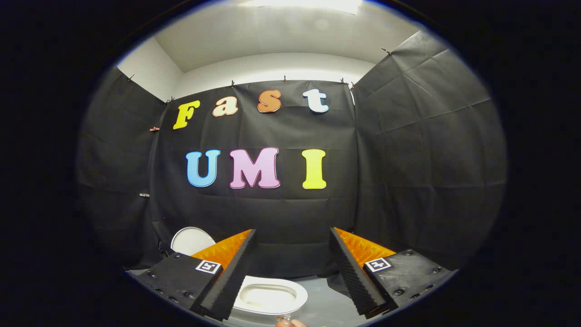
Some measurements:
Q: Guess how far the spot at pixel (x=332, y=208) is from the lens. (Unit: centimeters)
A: Around 99.8 cm.
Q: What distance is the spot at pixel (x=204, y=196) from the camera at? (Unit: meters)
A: Its depth is about 0.976 m.
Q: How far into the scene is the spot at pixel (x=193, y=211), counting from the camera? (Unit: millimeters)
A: 956 mm or so.
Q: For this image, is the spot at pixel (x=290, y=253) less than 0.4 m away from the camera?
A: No.
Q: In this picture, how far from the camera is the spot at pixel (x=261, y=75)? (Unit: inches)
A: Close to 49.1 in.
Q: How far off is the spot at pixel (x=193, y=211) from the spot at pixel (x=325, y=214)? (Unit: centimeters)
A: roughly 108.4 cm
